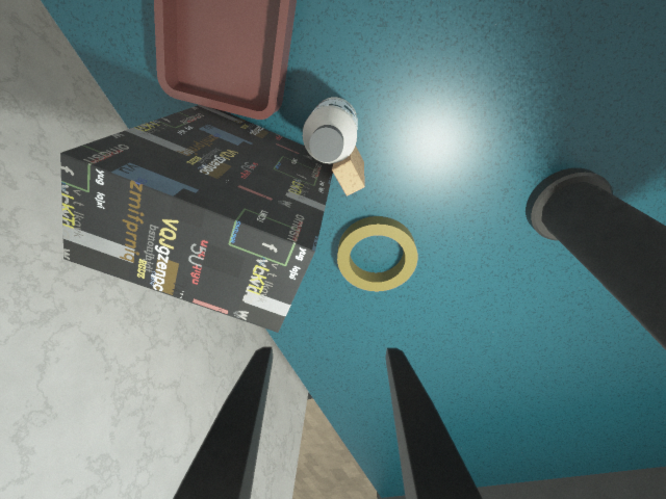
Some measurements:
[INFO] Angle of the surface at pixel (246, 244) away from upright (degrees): 90
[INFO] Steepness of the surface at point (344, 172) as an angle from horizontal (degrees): 1
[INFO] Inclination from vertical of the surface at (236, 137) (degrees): 0
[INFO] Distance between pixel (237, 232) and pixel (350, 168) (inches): 5.8
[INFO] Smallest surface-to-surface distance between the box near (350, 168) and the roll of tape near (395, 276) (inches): 2.8
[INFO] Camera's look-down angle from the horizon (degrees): 59
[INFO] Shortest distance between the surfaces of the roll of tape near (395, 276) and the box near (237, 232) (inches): 2.0
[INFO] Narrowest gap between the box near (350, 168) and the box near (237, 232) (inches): 0.3
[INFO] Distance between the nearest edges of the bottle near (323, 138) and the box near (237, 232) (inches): 0.5
